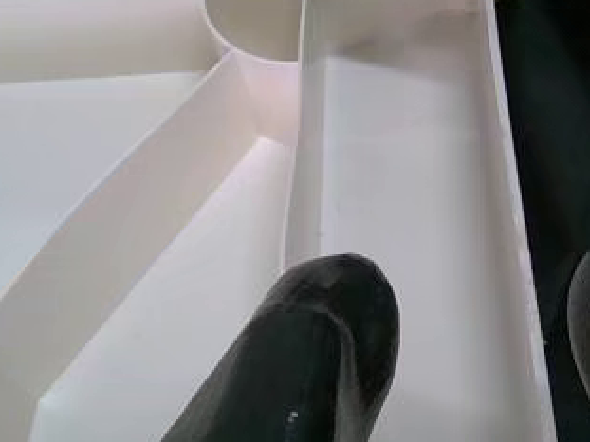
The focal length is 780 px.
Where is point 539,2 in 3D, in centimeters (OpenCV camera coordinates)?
(9.4, -8.4, 28.6)

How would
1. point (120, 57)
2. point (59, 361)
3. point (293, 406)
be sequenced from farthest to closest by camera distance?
1. point (120, 57)
2. point (59, 361)
3. point (293, 406)

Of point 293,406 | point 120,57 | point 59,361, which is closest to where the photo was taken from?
point 293,406

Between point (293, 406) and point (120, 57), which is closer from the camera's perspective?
point (293, 406)

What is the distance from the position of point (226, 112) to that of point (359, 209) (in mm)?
49

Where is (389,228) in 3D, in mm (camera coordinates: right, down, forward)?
(25, 2, 202)

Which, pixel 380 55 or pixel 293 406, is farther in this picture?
pixel 380 55

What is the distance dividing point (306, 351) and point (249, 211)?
0.144 m

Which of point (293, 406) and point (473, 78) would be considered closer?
point (293, 406)

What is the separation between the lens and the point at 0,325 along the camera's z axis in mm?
171

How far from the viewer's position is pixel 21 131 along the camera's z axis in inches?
9.54

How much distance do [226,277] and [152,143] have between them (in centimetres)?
4.0

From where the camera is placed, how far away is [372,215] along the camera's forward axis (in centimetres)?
20.4

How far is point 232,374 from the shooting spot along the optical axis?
7.1 cm

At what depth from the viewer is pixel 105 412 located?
0.574 ft

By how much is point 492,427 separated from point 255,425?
9.1 centimetres

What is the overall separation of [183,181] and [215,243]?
0.064ft

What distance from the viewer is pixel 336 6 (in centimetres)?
23.0

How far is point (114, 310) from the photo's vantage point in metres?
0.196

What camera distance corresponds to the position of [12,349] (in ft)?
0.569

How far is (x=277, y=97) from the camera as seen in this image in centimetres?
22.7

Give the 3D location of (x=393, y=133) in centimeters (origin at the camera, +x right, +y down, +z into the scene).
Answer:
(2.9, -2.5, 22.1)

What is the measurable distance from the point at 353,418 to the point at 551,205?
0.170 meters
